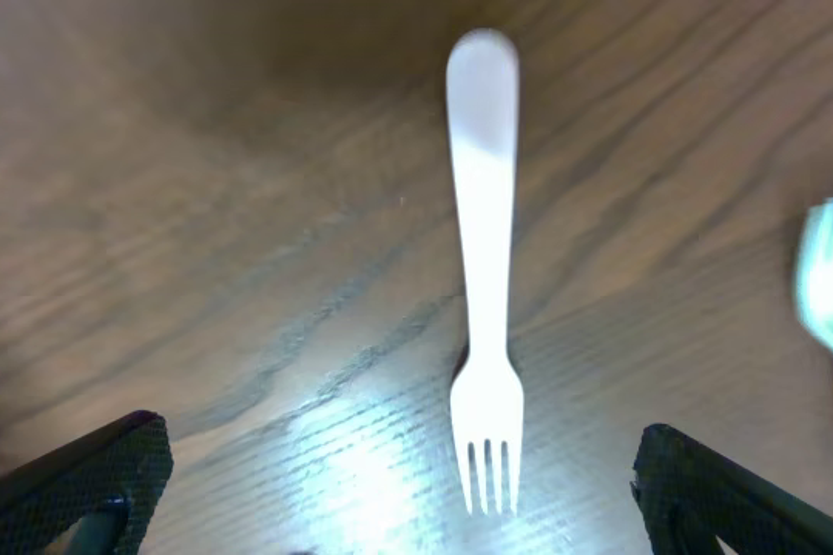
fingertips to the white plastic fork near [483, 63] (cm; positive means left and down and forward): -2.7, -6.6, +10.0
